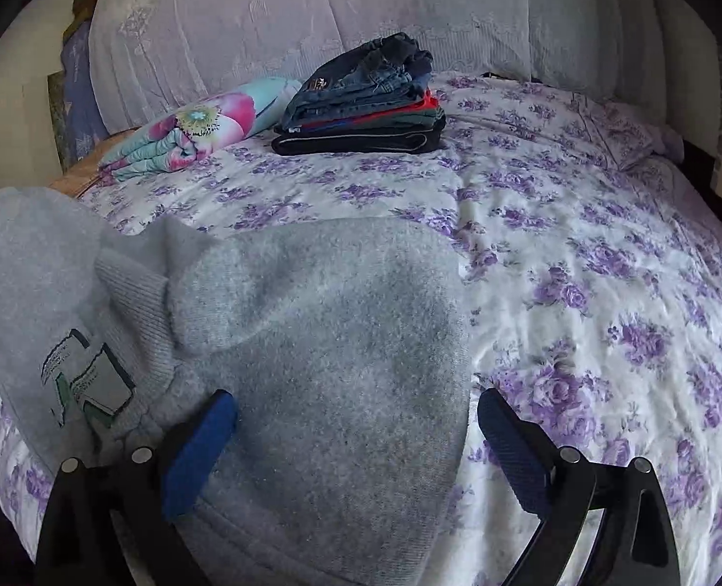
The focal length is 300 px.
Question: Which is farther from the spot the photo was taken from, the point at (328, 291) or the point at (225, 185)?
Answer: point at (225, 185)

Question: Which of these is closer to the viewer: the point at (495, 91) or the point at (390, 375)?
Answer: point at (390, 375)

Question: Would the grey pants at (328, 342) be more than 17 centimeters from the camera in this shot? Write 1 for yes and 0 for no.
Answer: 0

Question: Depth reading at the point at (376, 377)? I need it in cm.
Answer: 10.0

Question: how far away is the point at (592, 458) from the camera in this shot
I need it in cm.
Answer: 8.7

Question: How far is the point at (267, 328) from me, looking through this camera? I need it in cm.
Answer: 10.7

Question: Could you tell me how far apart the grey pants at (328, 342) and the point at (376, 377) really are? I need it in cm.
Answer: 2.1

